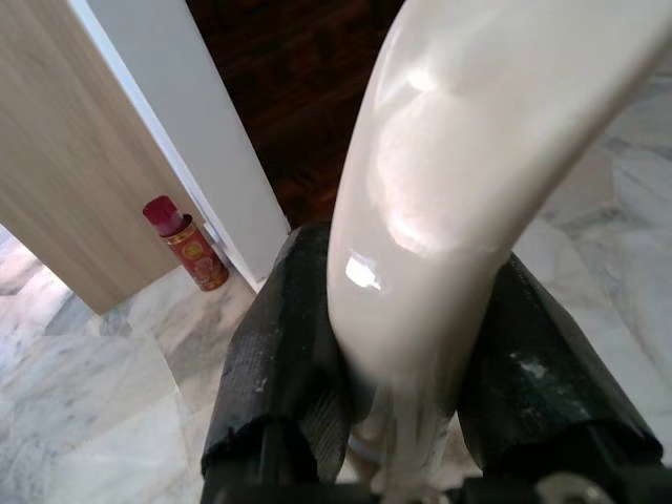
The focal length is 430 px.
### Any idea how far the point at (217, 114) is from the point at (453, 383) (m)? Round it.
~0.89 m.

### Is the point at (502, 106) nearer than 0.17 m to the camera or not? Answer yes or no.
Yes.

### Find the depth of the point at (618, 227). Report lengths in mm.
~1019 mm.

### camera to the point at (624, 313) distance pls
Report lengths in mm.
~870 mm.

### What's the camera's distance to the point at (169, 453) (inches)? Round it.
~37 in.

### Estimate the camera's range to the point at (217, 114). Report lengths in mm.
~870 mm.

